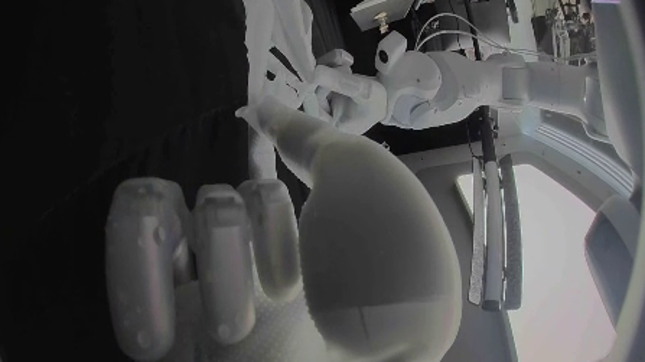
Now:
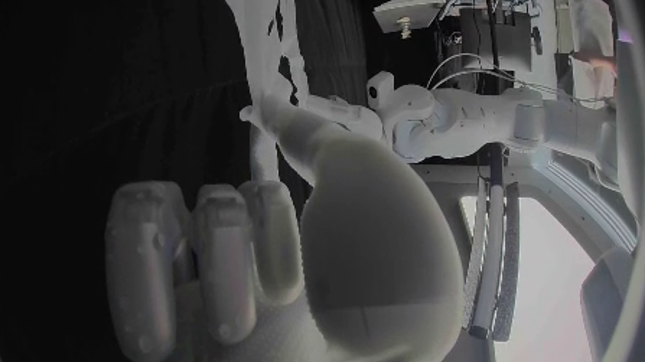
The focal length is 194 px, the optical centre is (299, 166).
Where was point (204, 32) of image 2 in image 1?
[190, 62]
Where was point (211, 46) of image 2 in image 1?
[198, 75]
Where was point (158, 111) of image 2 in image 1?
[153, 149]
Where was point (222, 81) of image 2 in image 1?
[213, 108]
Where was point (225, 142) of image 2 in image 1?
[223, 167]
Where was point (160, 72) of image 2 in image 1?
[152, 109]
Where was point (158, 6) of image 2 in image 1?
[142, 43]
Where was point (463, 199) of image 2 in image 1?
[460, 179]
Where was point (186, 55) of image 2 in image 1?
[176, 88]
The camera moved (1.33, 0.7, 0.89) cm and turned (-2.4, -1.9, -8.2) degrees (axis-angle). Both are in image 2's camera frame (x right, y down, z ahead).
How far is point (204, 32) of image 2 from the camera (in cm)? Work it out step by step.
In image 1: (190, 62)
Lens distortion: too large to triangulate
Depth by eye ≈ 45.5 cm
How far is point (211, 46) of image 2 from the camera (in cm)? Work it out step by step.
In image 1: (198, 75)
Lens distortion: too large to triangulate
Depth by eye ≈ 48.4 cm
